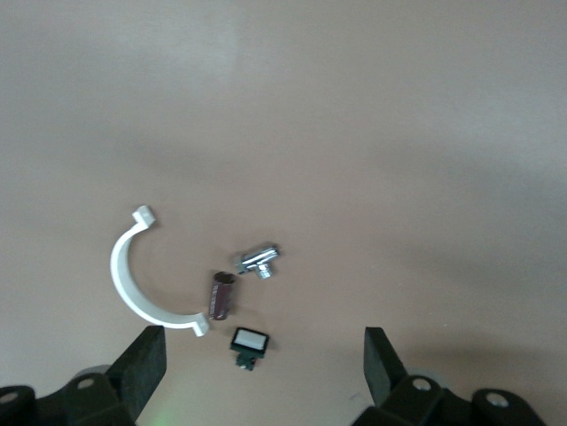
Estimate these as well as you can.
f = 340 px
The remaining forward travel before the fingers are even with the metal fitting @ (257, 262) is 28 centimeters.
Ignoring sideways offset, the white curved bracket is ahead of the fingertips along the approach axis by 32 centimeters.
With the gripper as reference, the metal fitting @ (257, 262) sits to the left.
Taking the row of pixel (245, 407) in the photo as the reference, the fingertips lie above it.
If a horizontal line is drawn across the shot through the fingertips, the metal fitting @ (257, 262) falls above it.
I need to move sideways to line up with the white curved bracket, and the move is 22 centimeters left.
